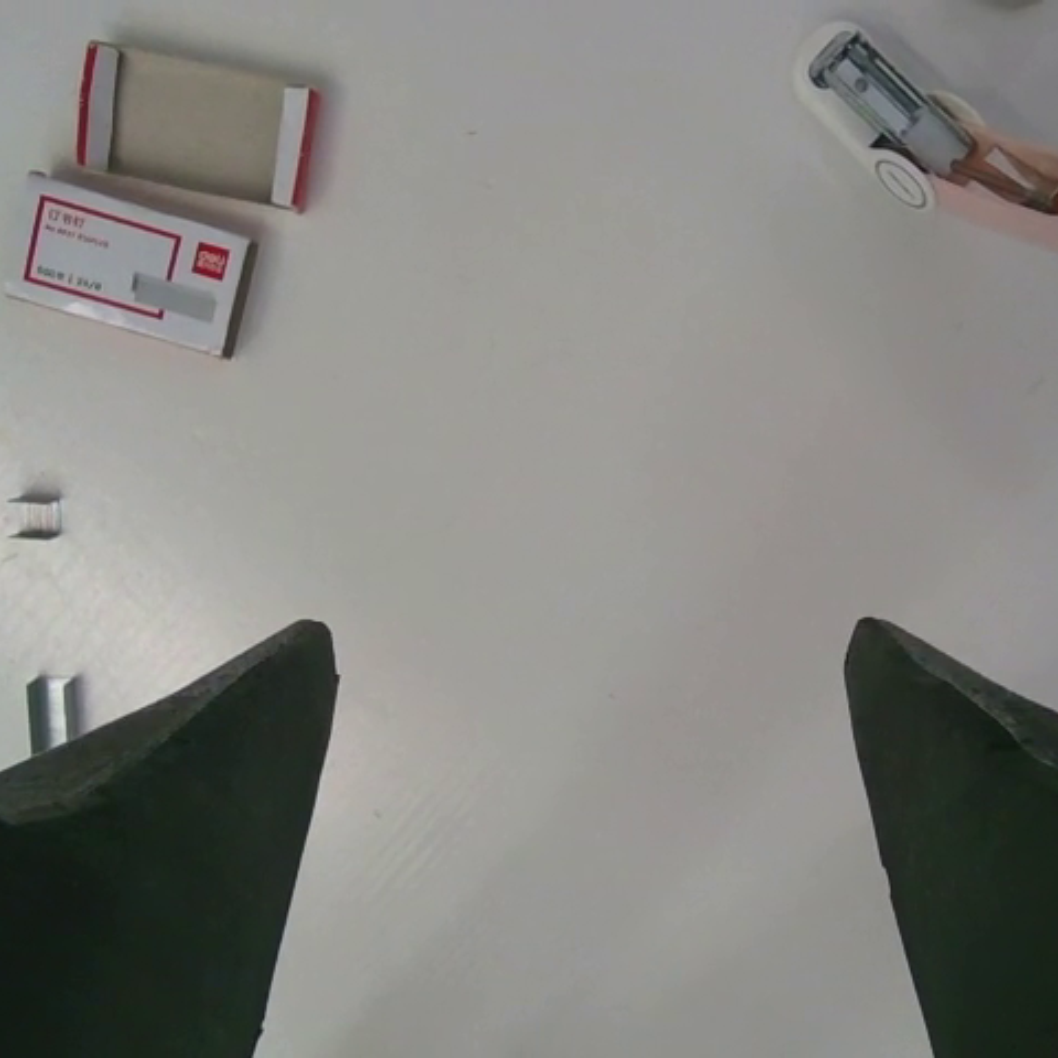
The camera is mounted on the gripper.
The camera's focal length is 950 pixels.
* **the box at (128, 265) width, estimated:** 3.8 cm
* **longest side of the box at (128, 265):** 6.7 cm
* **measured depth of the box at (128, 265):** 29.1 cm
